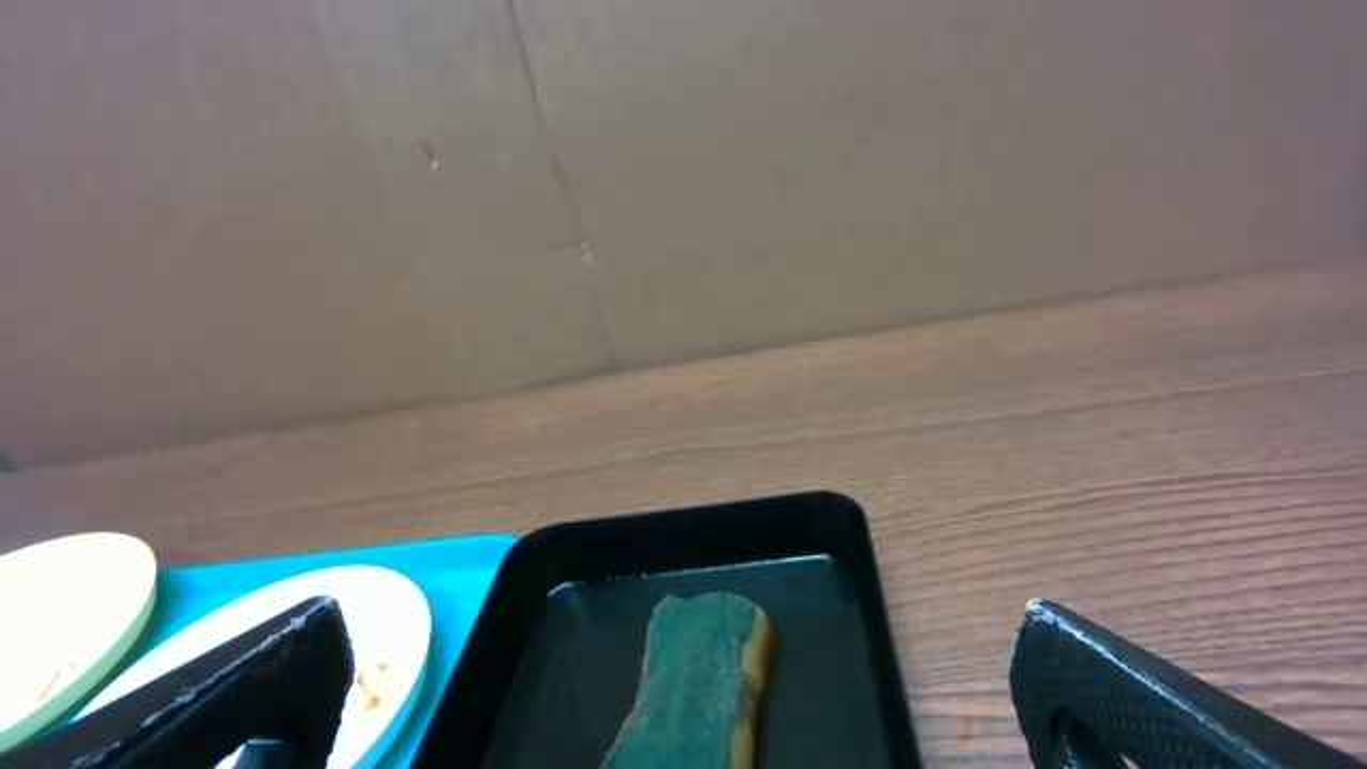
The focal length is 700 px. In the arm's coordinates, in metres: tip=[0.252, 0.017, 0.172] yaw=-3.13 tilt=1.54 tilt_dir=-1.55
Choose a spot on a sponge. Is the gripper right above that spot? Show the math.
Sponge: pixel (710, 637)
Spot straight below the gripper: below the picture
Gap right in the picture ≈ -0.022 m
Gap up in the picture ≈ 0.149 m
Picture right, in the arm's axes = (cos(yaw), sin(yaw)) = (cos(-3.13), sin(-3.13)) = (-1.000, -0.012)
Picture up, in the arm's axes = (-sin(yaw), cos(yaw)) = (0.012, -1.000)
Move = gap right · picture right + gap up · picture up = -0.022 · (-1.000, -0.012) + 0.149 · (0.012, -1.000) = (0.024, -0.149) m
Target = tip + move = (0.252, 0.017) + (0.024, -0.149) = (0.276, -0.132) m
Distance to move = √(0.024² + (-0.149)²) = 0.151 m
Lined up (within 0.02 m)? 0.151 ≥ 0.02, so no
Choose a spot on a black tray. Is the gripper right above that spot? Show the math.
Black tray: pixel (535, 708)
Spot straight below the gripper: below the picture
Gap right in the picture ≈ -0.108 m
Gap up in the picture ≈ 0.146 m
Picture right, in the arm's axes = (cos(yaw), sin(yaw)) = (cos(-3.13), sin(-3.13)) = (-1.000, -0.012)
Picture up, in the arm's axes = (-sin(yaw), cos(yaw)) = (0.012, -1.000)
Move = gap right · picture right + gap up · picture up = -0.108 · (-1.000, -0.012) + 0.146 · (0.012, -1.000) = (0.110, -0.145) m
Target = tip + move = (0.252, 0.017) + (0.110, -0.145) = (0.362, -0.128) m
Distance to move = √(0.110² + (-0.145)²) = 0.182 m
Lined up (within 0.02 m)? 0.182 ≥ 0.02, so no
